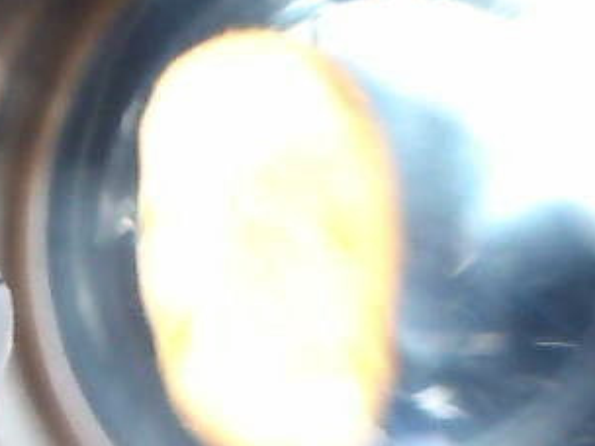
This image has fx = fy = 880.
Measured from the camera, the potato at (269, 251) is 173 mm away.
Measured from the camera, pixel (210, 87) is 177 mm away.
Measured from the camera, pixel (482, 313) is 222 mm away.
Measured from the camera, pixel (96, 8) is 222 mm away.
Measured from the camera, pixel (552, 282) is 220 mm away.
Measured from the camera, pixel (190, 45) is 233 mm away.
